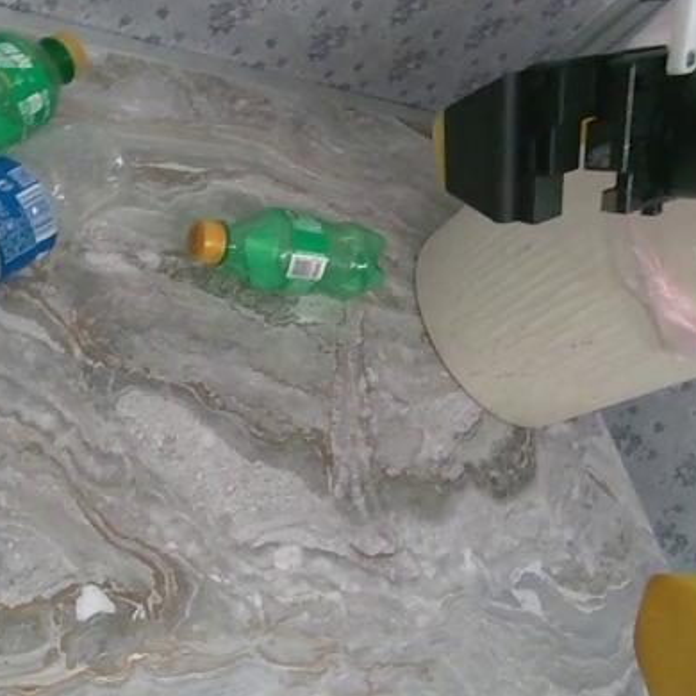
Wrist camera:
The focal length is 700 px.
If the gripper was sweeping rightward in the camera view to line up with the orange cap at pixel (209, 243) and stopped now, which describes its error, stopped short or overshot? Overshot.
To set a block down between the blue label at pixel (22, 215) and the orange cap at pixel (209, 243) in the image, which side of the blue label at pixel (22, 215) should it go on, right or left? Right.
